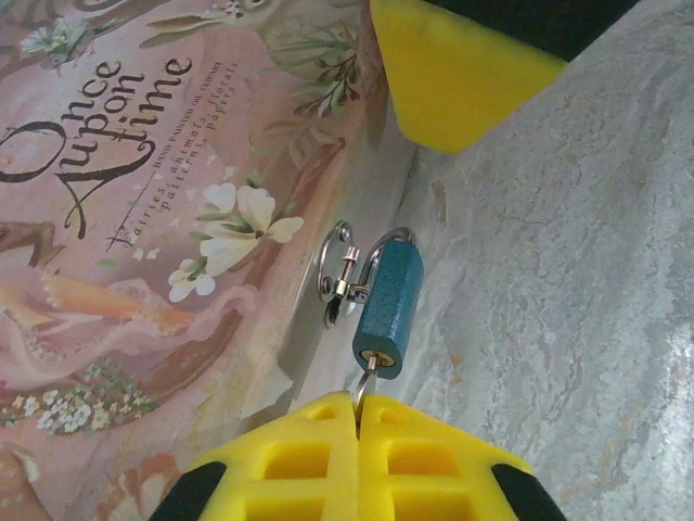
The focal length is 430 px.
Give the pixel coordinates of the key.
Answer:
(367, 382)

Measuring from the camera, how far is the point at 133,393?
0.09m

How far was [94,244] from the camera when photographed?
0.368ft

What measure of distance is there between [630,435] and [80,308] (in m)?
0.18

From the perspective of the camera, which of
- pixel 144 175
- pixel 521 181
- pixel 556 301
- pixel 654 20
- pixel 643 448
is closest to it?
pixel 144 175

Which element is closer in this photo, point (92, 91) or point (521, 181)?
point (92, 91)

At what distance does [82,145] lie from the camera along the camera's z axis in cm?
13.0

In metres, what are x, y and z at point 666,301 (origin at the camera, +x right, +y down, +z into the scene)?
(0.128, 0.016, 0.168)

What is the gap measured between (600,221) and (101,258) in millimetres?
195

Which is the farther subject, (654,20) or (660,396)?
(654,20)

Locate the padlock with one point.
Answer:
(386, 305)

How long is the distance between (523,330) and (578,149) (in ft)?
0.33

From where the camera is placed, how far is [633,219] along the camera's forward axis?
0.19 meters

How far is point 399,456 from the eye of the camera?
0.07m

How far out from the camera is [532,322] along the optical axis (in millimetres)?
172

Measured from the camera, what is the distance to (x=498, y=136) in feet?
0.72

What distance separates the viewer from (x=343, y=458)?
2.60 inches

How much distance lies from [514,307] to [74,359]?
0.15m

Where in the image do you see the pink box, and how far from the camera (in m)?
(163, 217), 0.115 m

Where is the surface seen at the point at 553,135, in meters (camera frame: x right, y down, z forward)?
(0.106, -0.064, 0.214)
